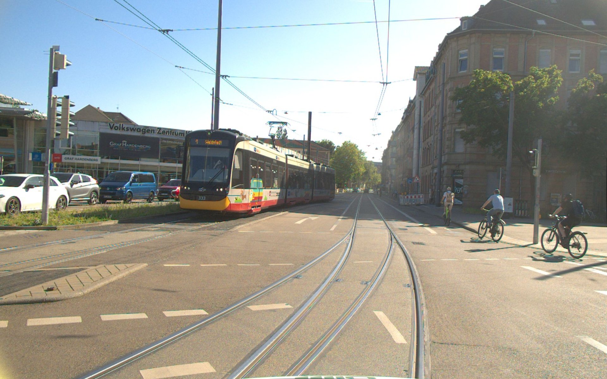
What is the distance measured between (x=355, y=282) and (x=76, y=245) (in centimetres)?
723

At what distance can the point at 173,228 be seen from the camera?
17408 mm

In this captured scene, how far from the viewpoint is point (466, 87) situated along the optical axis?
38777 millimetres

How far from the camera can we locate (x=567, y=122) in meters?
37.7

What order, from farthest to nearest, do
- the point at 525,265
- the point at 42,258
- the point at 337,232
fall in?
the point at 337,232 → the point at 525,265 → the point at 42,258

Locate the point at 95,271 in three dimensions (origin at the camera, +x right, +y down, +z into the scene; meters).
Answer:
(-3.62, 1.38, 8.69)

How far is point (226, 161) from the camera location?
21701mm

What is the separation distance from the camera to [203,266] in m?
9.81

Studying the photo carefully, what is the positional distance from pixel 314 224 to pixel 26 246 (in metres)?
12.5

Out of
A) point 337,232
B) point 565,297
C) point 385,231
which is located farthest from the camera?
point 385,231

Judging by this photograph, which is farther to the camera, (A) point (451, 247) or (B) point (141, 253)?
(A) point (451, 247)

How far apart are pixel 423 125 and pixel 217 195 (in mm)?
53551

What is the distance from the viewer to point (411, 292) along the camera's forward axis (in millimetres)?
8262

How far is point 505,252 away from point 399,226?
842 centimetres

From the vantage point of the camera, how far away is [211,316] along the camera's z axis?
6353 mm

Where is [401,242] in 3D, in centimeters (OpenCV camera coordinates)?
(294, 169, 1622)

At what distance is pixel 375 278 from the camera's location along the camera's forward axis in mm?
9478

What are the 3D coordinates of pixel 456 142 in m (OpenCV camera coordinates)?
(13.82, -3.93, 47.52)

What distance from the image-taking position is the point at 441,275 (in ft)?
32.8

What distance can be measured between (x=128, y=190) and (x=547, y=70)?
103ft

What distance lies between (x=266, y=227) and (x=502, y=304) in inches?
489

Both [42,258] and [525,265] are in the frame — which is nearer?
[42,258]

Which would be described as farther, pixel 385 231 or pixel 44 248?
pixel 385 231
